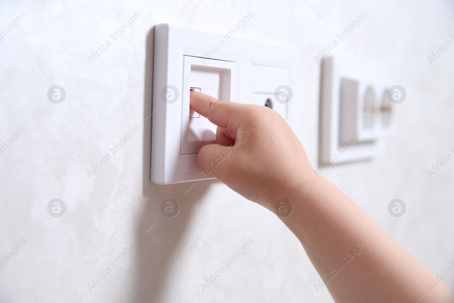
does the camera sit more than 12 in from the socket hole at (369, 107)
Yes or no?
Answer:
yes
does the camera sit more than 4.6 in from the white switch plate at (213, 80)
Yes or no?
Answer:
yes
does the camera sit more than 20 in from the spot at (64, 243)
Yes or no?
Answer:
no
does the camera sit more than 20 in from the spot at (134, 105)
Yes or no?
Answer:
no
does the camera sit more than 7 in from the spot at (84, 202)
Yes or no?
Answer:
yes
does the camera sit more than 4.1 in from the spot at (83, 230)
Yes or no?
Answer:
yes
